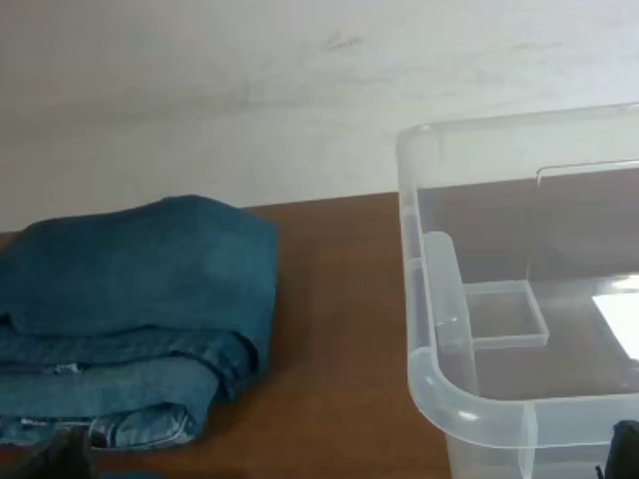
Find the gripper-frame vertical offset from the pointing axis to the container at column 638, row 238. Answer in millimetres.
down by 85
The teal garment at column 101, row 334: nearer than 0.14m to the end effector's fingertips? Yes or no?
no
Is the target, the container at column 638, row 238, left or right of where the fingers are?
right
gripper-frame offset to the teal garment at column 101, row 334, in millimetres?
left by 171; down by 127; forward by 228
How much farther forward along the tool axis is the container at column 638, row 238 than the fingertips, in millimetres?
297
